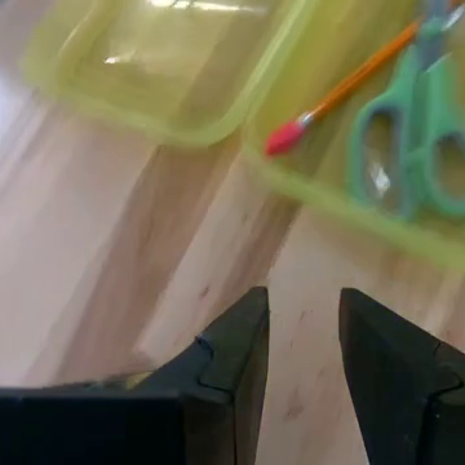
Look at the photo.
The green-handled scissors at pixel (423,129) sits 0.147 metres from the gripper's fingertips.
